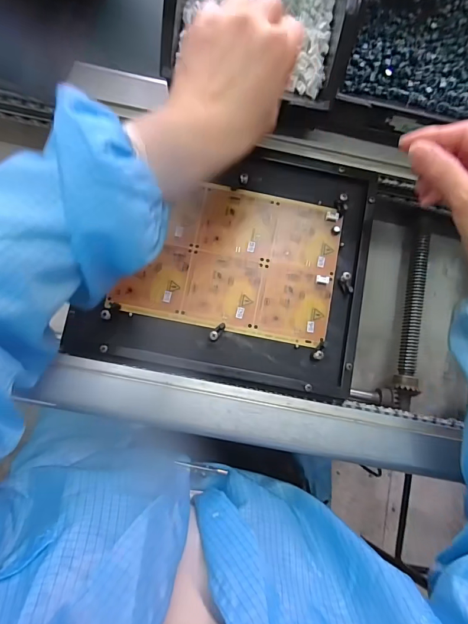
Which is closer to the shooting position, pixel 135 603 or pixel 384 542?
pixel 135 603

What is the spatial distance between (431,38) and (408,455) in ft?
1.38

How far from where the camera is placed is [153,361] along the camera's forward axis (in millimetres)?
345

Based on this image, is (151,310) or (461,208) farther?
(151,310)

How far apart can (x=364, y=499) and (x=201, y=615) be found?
0.99m

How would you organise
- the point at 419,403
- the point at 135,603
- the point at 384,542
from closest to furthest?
the point at 135,603 → the point at 419,403 → the point at 384,542

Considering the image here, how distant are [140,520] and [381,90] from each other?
15.95 inches

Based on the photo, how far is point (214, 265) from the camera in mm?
356

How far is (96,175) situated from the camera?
0.648ft

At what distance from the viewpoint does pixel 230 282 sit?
1.159 ft

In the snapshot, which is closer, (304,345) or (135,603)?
(135,603)

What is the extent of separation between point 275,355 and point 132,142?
220 millimetres

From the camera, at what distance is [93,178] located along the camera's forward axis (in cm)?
19.8

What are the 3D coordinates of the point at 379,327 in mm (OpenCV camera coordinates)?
(191, 20, 478)

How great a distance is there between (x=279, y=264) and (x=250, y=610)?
26.8cm

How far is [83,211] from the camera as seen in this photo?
8.00 inches

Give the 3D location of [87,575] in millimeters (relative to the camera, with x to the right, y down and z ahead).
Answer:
(-79, 141, 195)

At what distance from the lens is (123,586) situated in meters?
0.19

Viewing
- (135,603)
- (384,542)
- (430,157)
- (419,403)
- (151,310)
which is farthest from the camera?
(384,542)

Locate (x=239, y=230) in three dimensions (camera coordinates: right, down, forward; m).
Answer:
(0.006, -0.081, 0.362)

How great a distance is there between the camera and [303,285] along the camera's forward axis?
35.9 centimetres

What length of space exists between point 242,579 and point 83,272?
0.715 ft

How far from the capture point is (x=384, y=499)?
105.9 cm
